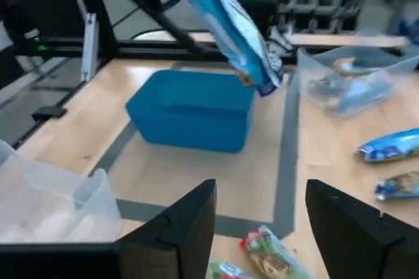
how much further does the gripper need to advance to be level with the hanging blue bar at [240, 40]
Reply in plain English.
Roughly 234 mm.
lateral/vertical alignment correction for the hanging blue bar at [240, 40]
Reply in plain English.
Adjust 8 mm to the left and 60 mm up.
